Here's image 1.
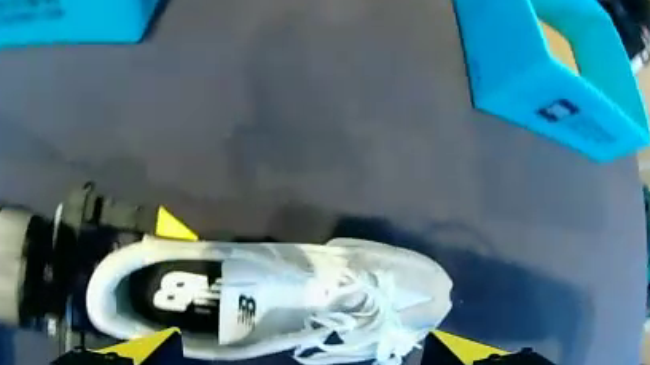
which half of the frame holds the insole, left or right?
Left.
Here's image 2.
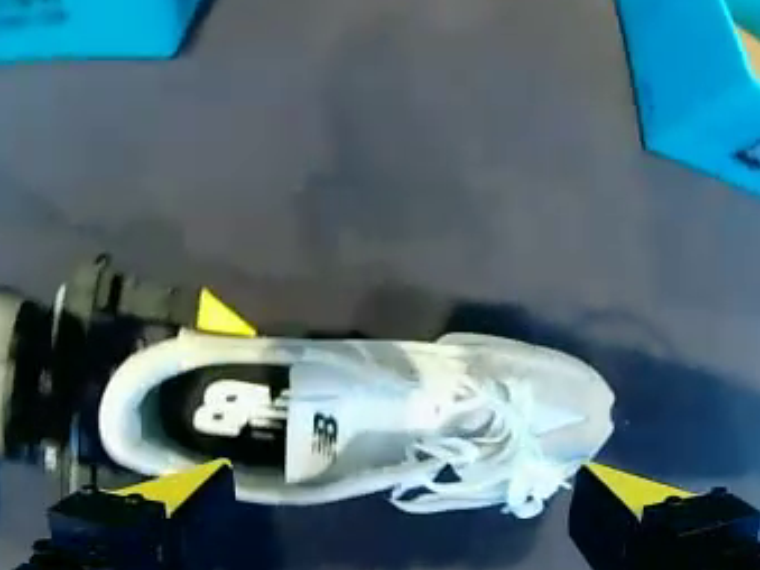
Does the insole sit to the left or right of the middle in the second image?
Left.
